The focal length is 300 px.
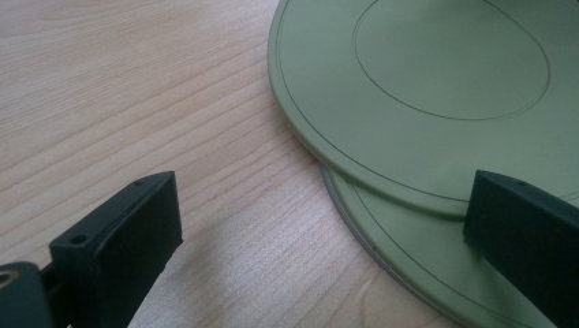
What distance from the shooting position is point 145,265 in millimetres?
69

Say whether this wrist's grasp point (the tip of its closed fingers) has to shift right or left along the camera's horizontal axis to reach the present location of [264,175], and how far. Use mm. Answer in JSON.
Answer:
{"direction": "left", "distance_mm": 20}

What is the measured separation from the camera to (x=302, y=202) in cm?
11.5

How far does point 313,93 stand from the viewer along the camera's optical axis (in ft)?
0.356

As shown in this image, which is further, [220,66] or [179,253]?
[220,66]

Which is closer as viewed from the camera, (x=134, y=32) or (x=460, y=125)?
(x=460, y=125)

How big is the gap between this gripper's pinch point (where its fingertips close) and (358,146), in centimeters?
2.3

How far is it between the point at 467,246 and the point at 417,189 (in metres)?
0.021

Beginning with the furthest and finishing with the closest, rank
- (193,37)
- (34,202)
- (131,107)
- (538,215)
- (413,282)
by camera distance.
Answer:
(193,37) > (131,107) > (34,202) > (413,282) > (538,215)

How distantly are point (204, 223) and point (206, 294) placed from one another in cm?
2.5

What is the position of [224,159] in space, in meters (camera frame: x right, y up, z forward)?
(-0.027, 0.002, 0.126)

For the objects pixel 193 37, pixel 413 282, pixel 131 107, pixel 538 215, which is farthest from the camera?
pixel 193 37

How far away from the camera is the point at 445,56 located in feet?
0.413

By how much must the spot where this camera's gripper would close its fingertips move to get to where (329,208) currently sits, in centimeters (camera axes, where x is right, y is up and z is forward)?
(0.5, -1.1, 0.1)

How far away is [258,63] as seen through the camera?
0.155m

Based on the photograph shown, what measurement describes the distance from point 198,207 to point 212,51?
0.090 metres

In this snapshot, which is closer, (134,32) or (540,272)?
(540,272)

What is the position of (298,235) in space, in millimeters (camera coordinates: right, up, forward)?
(4, -26, 108)

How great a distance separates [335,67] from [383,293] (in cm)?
8.4

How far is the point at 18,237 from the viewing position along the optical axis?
0.362 ft

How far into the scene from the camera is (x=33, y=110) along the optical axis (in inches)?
5.56

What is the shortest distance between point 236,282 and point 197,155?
0.182 ft

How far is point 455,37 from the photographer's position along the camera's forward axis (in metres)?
0.135

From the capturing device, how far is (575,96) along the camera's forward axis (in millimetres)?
111

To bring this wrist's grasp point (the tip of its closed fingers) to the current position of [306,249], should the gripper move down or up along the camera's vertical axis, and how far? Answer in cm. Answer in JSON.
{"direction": "down", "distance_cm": 2.4}

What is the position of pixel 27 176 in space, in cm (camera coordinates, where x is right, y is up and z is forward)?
(-10.9, -0.6, 12.3)

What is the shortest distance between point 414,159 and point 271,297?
0.215 ft
